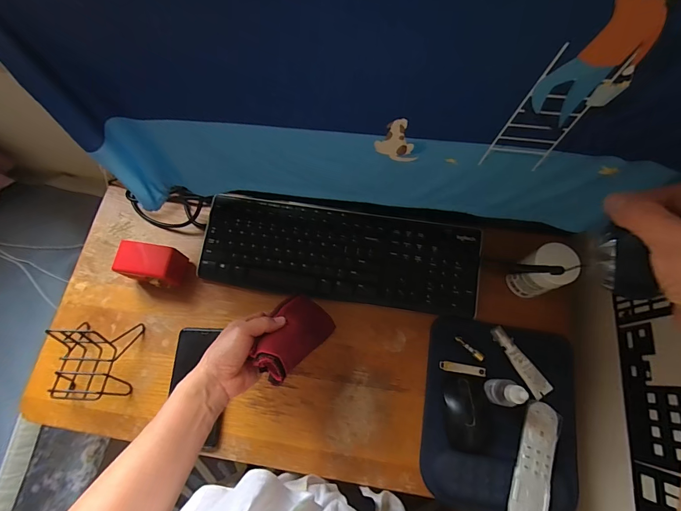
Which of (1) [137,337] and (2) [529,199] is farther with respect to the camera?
(1) [137,337]

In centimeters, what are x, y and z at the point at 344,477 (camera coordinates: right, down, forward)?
(0.6, 30.6, 48.4)

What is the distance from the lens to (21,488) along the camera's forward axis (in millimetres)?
734

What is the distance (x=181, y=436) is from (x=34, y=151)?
38.03 inches

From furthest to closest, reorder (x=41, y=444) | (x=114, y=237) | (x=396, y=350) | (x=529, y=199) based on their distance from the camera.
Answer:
(x=41, y=444), (x=114, y=237), (x=396, y=350), (x=529, y=199)

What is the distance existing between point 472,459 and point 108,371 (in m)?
0.513

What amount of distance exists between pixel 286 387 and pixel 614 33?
0.512 m

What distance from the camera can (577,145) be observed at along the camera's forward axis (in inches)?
12.53

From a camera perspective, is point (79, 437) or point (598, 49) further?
point (79, 437)

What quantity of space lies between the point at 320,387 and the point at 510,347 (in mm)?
281

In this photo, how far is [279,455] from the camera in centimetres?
49.8

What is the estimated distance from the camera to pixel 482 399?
493mm

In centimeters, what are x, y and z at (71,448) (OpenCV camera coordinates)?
(-62.4, 44.7, 81.6)

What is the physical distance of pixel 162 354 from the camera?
21.31 inches

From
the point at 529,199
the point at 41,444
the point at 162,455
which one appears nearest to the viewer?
the point at 162,455

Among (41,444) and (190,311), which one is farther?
(41,444)

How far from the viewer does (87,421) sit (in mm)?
511

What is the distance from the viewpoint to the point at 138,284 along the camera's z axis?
1.878 feet

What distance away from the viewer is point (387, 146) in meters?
0.360

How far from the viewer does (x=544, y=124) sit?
0.987 feet

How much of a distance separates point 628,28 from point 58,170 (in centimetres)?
125.0

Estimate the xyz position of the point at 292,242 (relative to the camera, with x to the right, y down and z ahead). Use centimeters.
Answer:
(-7.7, -2.1, 55.8)

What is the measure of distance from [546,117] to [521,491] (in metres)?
0.431
